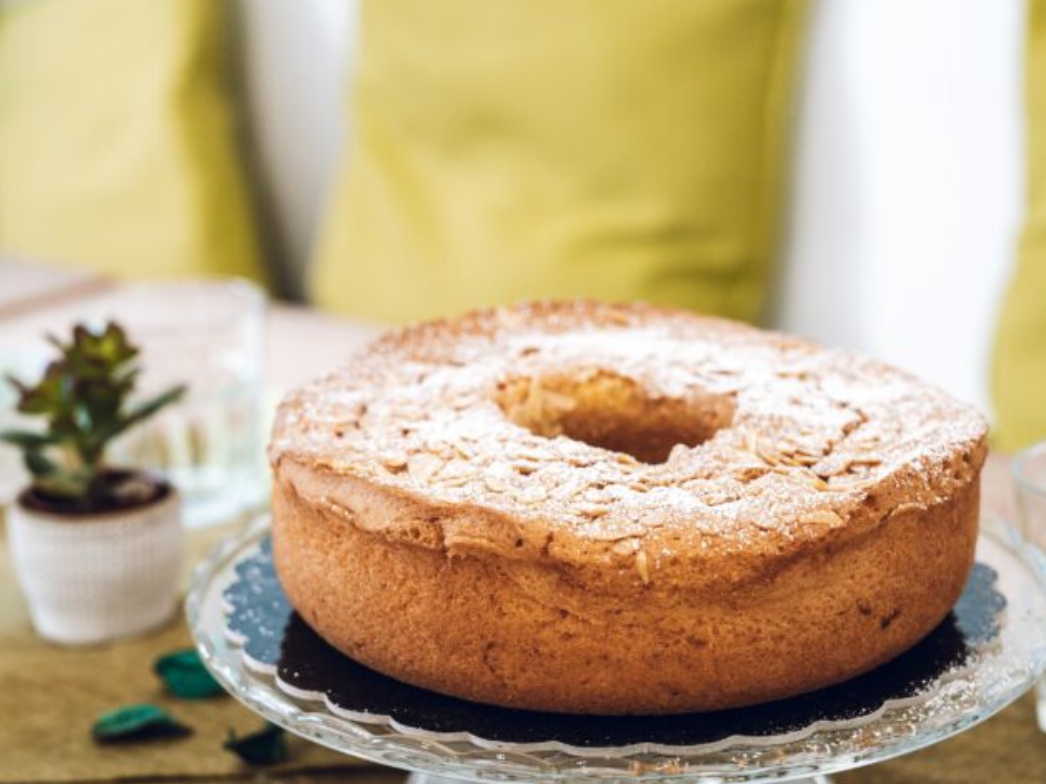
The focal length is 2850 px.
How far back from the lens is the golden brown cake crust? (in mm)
955 millimeters from the camera.
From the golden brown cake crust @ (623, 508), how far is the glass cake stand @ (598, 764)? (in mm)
That's roughly 89 millimeters.
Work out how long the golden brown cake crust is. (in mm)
That's around 240 millimeters.
